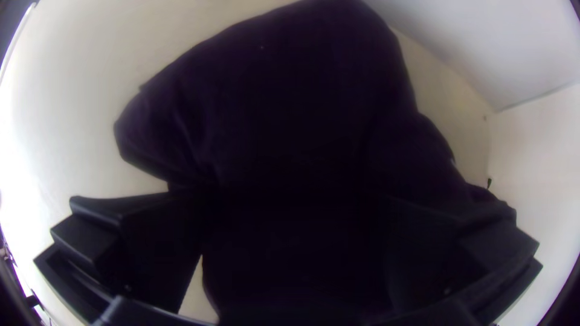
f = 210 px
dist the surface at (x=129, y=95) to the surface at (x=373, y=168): 166 millimeters
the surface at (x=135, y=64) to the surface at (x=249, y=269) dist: 156 millimeters
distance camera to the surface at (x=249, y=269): 91 millimeters
